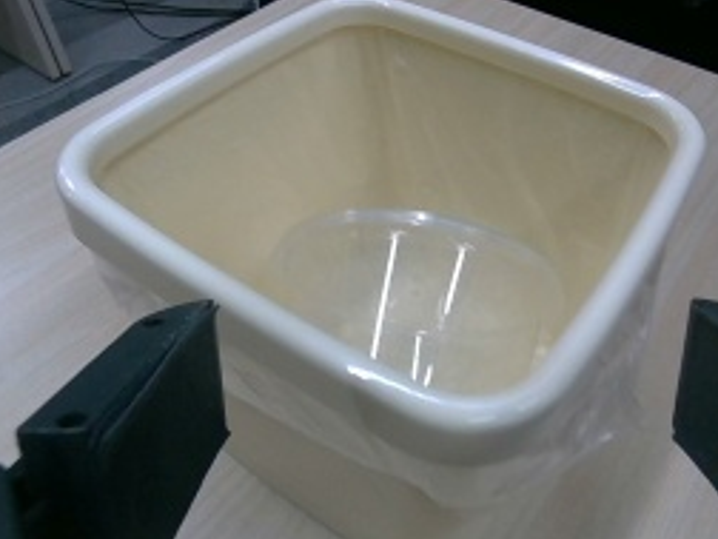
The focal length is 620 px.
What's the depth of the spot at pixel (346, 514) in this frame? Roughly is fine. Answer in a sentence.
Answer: Measured from the camera, the spot at pixel (346, 514) is 23 centimetres away.
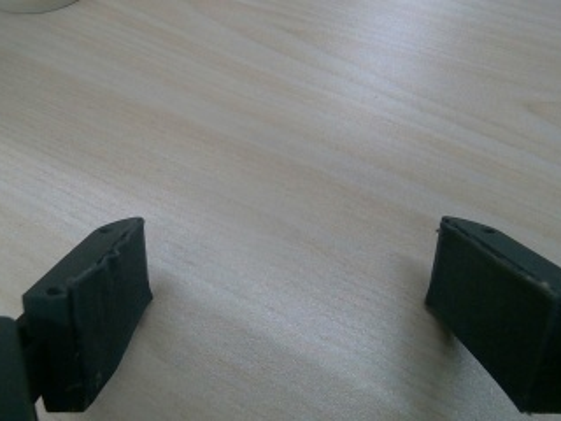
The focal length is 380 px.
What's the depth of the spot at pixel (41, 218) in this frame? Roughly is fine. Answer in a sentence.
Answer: Measured from the camera, the spot at pixel (41, 218) is 12 centimetres away.
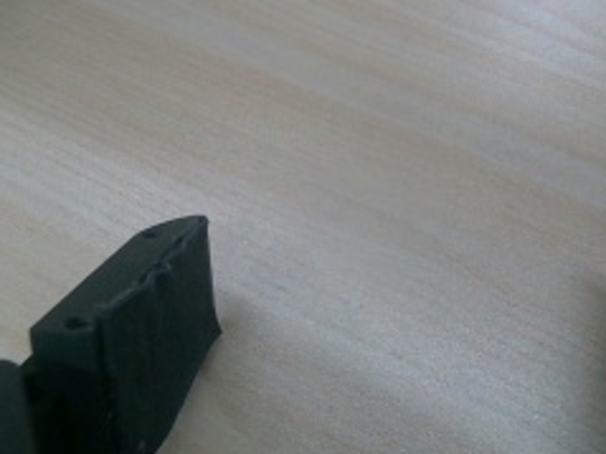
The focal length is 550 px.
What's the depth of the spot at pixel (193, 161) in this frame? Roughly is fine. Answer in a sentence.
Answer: Measured from the camera, the spot at pixel (193, 161) is 13 centimetres away.
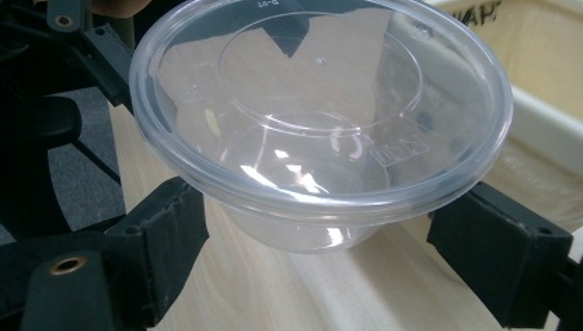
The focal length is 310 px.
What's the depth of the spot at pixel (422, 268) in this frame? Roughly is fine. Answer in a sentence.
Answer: Measured from the camera, the spot at pixel (422, 268) is 24 centimetres away.
